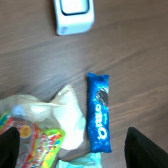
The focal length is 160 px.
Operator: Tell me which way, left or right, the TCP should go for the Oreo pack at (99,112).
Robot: I'm going with right.
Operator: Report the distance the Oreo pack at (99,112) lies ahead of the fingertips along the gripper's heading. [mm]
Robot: Something like 247 millimetres.
